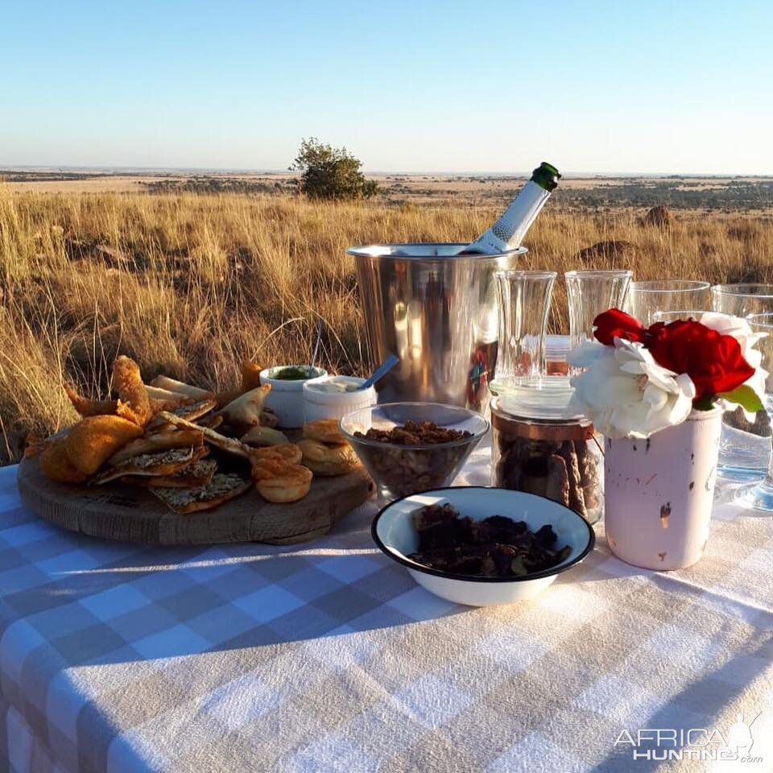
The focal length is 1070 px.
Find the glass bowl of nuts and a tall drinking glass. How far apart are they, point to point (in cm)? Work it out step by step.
Glass bowl of nuts: pixel (413, 444), depth ≈ 98.8 cm
Tall drinking glass: pixel (522, 324), depth ≈ 107.5 cm
Difference across the image ≈ 16.0 cm
Depth difference = 107.5 - 98.8 = 8.7 cm
Distance = √(difference across the image² + depth difference²) = √(16.0² + 8.7²) = 18.2 cm
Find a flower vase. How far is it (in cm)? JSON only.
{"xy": [662, 492], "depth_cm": 90.8}
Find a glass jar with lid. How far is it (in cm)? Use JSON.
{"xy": [547, 445], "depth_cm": 97.3}
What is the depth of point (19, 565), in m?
0.942
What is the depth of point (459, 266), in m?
1.149
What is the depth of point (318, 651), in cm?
82.1
